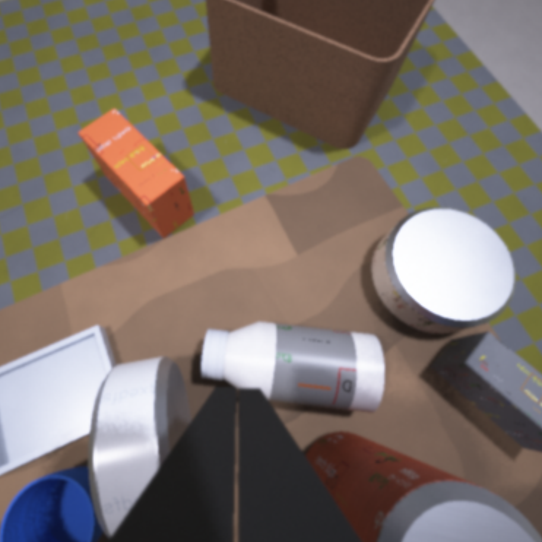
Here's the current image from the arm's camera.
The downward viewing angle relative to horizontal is 71°.
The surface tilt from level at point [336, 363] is 3°.
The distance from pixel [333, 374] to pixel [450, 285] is 10.0 cm.
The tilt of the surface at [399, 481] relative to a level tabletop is 90°.
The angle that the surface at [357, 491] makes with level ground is 90°.
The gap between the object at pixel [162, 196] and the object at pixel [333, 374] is 8.4 cm.
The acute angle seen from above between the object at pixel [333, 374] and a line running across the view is 5°.
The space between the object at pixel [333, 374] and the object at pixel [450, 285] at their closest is 3.0 cm.
